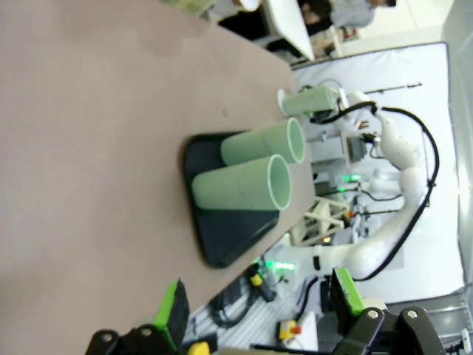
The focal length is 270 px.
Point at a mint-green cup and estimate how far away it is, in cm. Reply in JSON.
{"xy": [255, 185], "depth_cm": 39.2}
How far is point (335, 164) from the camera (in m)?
2.562
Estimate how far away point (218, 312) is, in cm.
71.0
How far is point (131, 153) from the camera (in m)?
0.376
